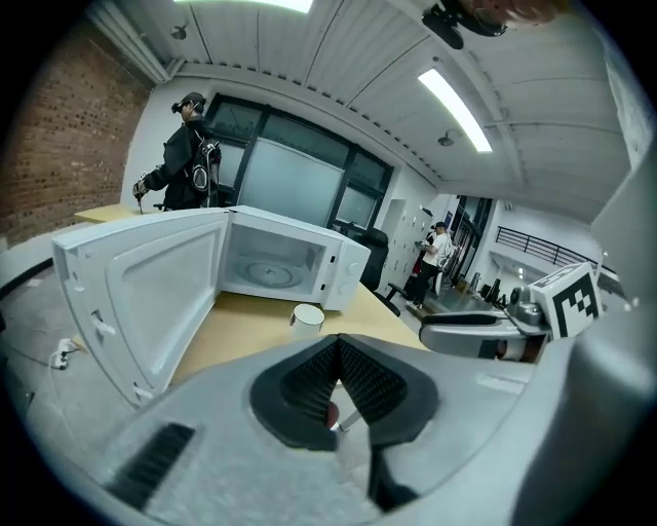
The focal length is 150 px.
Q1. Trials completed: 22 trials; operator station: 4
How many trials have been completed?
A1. 22 trials have been completed.

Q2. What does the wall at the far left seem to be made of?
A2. It seems to be made of brick.

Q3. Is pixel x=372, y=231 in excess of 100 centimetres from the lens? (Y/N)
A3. Y.

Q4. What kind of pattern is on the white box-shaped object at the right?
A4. Black and white squares

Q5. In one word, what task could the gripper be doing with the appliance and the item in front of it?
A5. Loading

